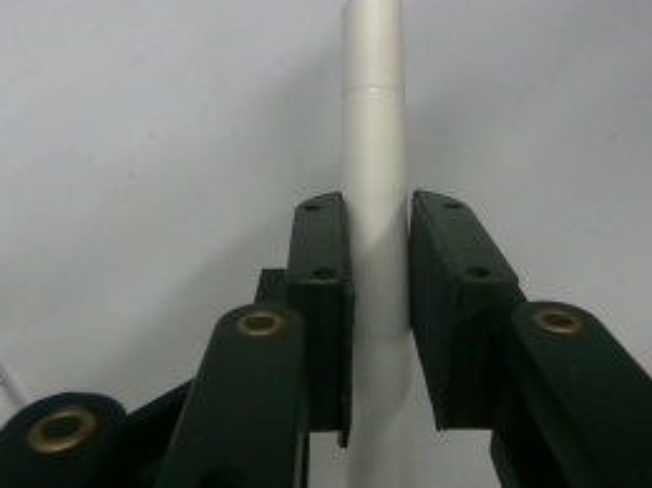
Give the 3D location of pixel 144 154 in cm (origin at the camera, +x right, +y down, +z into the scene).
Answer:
(-4.8, -2.4, 14.7)

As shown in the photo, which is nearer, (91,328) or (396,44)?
(396,44)

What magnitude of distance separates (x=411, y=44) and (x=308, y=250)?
0.098 m

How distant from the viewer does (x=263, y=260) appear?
139mm

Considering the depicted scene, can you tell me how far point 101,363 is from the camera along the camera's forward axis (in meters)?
0.129

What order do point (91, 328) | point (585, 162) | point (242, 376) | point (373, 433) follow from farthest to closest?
1. point (585, 162)
2. point (91, 328)
3. point (373, 433)
4. point (242, 376)

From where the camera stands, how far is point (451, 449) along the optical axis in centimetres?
12.6

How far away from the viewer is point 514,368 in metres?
0.072

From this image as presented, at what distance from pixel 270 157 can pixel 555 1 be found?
0.102 metres

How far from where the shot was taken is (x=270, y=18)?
16.2cm

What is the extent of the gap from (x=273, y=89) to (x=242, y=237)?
44mm

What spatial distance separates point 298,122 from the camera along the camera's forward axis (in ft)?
0.500

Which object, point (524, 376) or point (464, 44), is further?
point (464, 44)

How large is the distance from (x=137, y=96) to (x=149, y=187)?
0.090ft

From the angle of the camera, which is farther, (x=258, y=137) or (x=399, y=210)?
(x=258, y=137)

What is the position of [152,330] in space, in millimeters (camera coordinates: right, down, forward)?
(-42, 21, 132)

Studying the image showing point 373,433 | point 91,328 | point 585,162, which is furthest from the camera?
point 585,162

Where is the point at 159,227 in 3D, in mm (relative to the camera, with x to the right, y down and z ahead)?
(-42, -4, 141)

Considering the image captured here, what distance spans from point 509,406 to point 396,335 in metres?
0.026

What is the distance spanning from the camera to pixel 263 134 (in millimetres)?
150

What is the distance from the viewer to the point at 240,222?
0.142m

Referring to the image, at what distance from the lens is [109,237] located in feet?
0.457

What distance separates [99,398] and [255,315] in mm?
23
